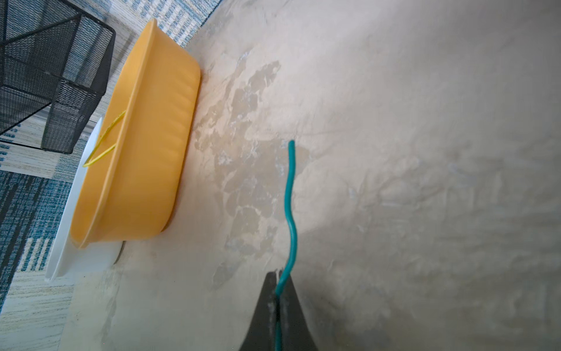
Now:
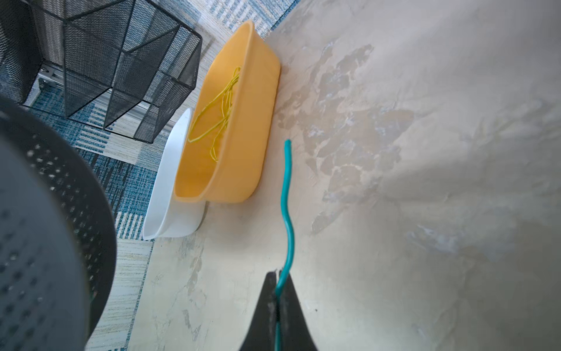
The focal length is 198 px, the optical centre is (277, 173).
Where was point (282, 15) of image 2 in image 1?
[211, 12]
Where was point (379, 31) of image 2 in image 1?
[287, 46]
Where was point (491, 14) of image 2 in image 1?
[381, 44]
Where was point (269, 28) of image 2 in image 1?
[198, 25]
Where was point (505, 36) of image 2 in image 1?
[391, 73]
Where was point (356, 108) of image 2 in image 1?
[260, 137]
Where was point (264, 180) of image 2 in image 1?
[177, 211]
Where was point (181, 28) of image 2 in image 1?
[83, 18]
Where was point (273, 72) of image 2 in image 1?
[188, 82]
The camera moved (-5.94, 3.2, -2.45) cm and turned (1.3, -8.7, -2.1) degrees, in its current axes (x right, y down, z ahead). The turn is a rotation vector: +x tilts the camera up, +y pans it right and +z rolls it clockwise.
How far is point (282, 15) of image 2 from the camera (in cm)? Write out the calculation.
In image 1: (211, 12)
Lens distortion: small, but non-square pixels can throw off triangulation
Estimated depth: about 37.7 cm
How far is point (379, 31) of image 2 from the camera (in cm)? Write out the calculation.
In image 1: (287, 46)
Lens distortion: small, but non-square pixels can throw off triangulation
Estimated depth: about 18.2 cm
